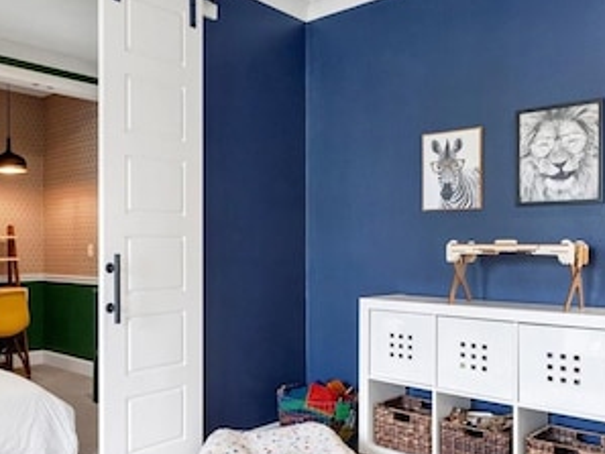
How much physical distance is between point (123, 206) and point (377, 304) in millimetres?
1368

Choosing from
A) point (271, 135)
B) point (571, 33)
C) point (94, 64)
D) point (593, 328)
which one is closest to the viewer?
point (593, 328)

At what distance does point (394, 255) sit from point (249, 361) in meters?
1.03

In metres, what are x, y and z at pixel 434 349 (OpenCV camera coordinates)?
(0.60, 0.58, 3.14)

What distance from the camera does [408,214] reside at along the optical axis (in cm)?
373

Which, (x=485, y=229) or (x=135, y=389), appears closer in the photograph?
(x=135, y=389)

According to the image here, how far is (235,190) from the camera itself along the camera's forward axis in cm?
358

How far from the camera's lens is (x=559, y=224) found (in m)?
3.27

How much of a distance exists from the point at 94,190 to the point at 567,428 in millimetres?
4514

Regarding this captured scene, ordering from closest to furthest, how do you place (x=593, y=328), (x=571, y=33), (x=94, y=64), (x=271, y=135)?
(x=593, y=328) → (x=571, y=33) → (x=271, y=135) → (x=94, y=64)

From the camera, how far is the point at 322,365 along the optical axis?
4037 mm

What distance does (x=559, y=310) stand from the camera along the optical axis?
3.03 metres

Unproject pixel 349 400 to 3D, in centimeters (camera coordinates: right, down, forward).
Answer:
(24, 99, 370)

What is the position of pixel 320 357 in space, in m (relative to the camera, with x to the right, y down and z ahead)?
(0.09, 0.82, 4.05)

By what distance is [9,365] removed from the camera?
5.56 metres

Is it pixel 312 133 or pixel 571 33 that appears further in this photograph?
pixel 312 133

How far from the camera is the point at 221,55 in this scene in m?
3.49

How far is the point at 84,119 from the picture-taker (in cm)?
622

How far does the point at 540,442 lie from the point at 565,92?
5.31 ft

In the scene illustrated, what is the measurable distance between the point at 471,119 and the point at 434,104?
223 millimetres

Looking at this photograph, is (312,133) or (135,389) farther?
(312,133)

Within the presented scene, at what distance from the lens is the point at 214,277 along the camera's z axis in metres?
3.43

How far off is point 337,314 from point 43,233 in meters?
3.96
